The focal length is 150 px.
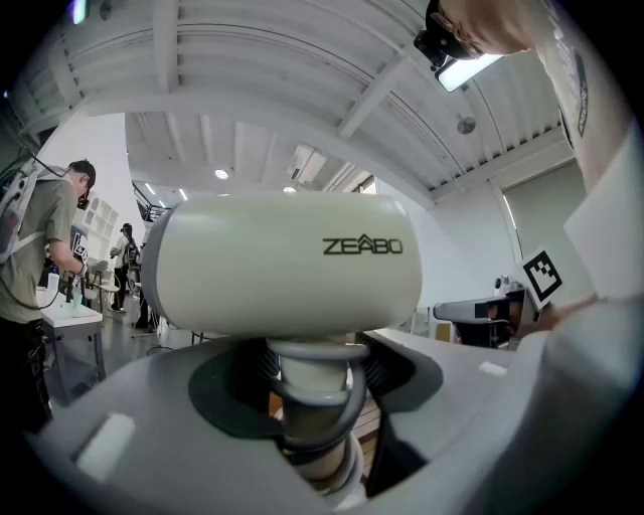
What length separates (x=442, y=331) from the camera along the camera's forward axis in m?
1.787

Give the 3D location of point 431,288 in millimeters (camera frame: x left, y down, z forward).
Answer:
(-1921, 563, 2210)

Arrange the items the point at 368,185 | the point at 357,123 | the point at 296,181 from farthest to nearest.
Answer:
the point at 296,181, the point at 368,185, the point at 357,123

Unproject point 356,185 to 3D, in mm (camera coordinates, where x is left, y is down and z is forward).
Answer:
(-1402, -2560, 5183)

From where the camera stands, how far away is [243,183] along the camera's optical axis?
6596 mm

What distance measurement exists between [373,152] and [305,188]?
17.777 feet

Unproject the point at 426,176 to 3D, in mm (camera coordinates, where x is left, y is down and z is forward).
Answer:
(-1750, -1283, 1999)

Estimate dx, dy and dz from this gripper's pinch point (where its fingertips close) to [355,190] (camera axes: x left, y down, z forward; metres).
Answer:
(-1.388, -2.482, 5.233)

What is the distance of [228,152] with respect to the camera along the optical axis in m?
5.163

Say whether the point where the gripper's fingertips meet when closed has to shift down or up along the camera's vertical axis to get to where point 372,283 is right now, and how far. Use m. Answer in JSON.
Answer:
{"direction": "up", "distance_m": 0.044}

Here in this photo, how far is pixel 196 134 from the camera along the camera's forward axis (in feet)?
13.169

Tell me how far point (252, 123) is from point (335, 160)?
14.722ft

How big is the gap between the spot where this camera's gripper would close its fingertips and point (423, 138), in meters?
2.351

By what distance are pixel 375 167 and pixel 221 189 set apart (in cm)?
719.1

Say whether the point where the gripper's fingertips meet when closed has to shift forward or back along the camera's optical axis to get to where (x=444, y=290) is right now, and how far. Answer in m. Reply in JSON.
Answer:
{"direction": "forward", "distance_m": 1.889}

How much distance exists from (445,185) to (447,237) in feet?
3.001

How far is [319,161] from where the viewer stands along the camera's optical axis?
16.033ft

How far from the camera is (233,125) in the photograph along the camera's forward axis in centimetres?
400.3

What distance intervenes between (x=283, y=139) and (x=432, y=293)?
6.211 m

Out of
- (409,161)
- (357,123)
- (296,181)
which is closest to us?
(357,123)

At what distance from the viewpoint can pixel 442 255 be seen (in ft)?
6.953

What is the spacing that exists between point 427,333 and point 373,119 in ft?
9.461

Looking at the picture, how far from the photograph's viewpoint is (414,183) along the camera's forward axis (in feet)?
6.584

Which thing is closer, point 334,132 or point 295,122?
point 295,122

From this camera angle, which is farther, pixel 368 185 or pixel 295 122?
pixel 368 185

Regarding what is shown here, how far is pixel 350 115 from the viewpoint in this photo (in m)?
1.186

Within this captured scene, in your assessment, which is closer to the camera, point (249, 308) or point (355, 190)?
point (249, 308)
